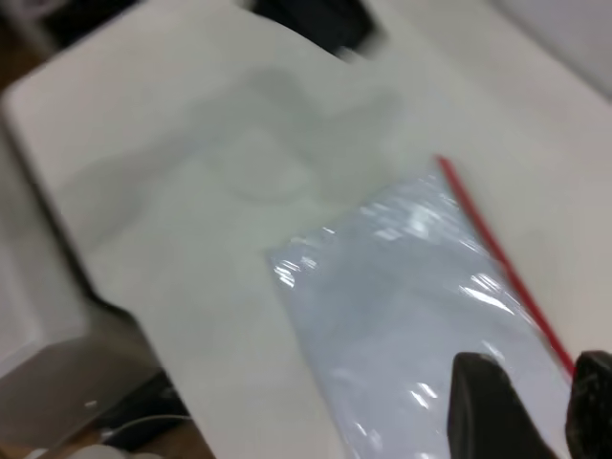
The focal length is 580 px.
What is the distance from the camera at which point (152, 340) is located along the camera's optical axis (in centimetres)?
66.3

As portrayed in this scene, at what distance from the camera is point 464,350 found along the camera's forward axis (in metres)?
0.592

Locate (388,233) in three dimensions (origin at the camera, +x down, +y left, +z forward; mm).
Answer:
(-1, -99, 658)

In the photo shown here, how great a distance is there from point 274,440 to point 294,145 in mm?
351

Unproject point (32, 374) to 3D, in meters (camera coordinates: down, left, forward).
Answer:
(0.238, 0.454, 0.997)

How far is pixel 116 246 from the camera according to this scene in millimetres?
725

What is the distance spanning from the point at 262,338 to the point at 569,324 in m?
0.315

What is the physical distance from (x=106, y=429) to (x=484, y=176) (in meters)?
1.113

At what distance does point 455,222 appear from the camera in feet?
2.129

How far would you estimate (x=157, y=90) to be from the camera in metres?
0.815

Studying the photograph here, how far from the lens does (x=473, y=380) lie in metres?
0.108

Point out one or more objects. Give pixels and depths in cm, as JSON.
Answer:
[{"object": "bag", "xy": [412, 287], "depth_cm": 62.8}, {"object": "red zipper", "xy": [497, 252], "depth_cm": 62.4}]

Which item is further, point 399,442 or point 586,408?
point 399,442

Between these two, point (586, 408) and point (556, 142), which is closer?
point (586, 408)

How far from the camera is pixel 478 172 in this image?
670 millimetres

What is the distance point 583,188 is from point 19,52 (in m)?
1.579

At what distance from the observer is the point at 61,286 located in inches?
41.38

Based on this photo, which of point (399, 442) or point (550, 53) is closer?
point (399, 442)
